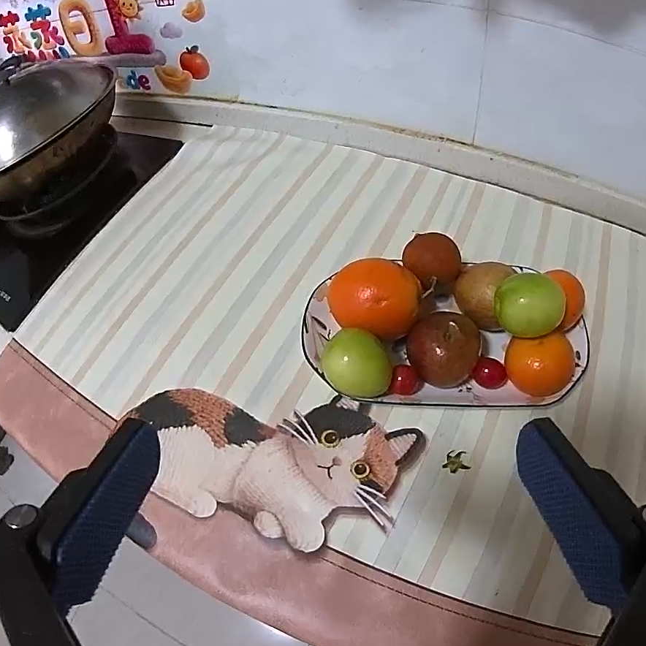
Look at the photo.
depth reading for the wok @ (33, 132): 459 mm
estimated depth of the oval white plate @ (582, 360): 371 mm
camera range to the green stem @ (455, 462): 350 mm
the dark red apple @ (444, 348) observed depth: 354 mm
